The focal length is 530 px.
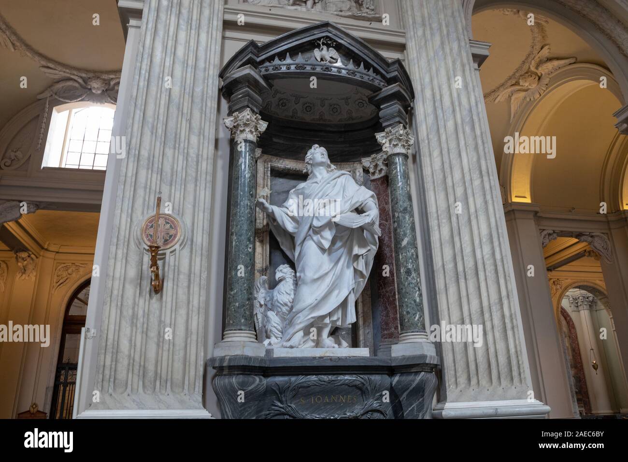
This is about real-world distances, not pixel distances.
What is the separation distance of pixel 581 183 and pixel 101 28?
972 centimetres

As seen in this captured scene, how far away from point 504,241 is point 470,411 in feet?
4.99

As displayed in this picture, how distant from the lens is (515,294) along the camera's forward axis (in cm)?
451

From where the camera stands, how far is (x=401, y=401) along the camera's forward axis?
13.0 ft

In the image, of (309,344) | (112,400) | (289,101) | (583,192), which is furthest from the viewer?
(583,192)

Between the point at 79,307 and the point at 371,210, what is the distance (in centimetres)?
986

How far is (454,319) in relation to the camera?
14.7 ft

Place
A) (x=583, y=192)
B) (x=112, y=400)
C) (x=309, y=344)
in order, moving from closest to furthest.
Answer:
(x=112, y=400) → (x=309, y=344) → (x=583, y=192)

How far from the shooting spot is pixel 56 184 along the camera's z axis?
9352 millimetres

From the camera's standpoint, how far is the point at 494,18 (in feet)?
28.4

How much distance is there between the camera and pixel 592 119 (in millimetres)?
10328

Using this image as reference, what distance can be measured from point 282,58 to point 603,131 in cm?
836

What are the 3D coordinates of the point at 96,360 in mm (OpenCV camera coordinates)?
(-1509, 902, 3654)

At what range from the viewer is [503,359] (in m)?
4.29

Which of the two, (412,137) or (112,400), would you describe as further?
(412,137)

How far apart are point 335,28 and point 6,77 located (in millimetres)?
7091

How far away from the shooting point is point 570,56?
9.27 metres

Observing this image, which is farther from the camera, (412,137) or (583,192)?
(583,192)

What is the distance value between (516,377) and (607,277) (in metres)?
7.16

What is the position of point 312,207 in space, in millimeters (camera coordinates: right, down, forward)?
(-15, -203, 4551)

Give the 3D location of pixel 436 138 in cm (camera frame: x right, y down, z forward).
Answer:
(118, -88, 503)

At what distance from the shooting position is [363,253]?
4.48 m

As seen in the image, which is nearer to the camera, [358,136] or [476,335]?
[476,335]
